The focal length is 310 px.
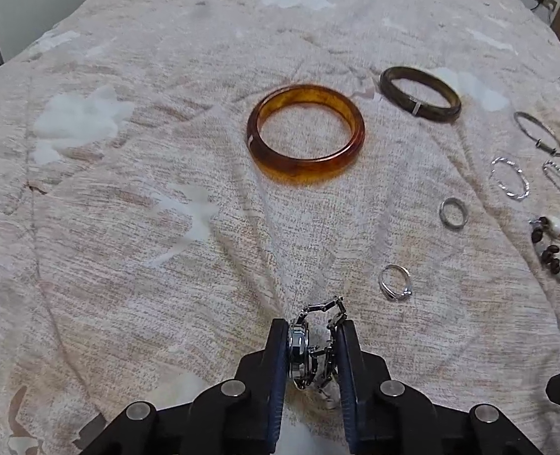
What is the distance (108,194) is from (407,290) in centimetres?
17.8

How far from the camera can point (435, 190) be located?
178 mm

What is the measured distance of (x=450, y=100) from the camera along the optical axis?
0.750 ft

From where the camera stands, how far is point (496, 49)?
1.228 ft

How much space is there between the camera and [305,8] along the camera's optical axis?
33.4 centimetres

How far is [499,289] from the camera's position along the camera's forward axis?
0.148 m

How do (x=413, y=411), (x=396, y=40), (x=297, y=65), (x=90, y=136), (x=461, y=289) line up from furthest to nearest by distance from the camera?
(x=396, y=40) → (x=297, y=65) → (x=90, y=136) → (x=461, y=289) → (x=413, y=411)

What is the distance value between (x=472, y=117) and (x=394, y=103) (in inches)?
2.98

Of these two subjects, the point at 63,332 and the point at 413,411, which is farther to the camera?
the point at 63,332

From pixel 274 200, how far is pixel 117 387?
0.126 m

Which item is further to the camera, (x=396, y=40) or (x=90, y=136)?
(x=396, y=40)

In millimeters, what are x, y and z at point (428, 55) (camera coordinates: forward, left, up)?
(282, -160, 199)

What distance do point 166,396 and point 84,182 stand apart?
0.138m

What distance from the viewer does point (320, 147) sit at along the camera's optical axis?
0.614ft

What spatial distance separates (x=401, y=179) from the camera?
180 mm

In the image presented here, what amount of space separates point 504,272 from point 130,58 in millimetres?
347

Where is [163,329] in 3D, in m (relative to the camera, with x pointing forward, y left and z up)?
(0.133, 0.056, -0.047)

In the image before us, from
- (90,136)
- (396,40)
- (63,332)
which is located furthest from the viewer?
(396,40)

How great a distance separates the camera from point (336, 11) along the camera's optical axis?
1.087ft

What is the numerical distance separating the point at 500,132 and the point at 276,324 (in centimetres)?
24.9

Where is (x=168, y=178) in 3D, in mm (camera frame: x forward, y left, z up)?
(173, 65, 29)

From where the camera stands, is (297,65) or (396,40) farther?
(396,40)

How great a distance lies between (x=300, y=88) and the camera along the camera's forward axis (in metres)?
0.205
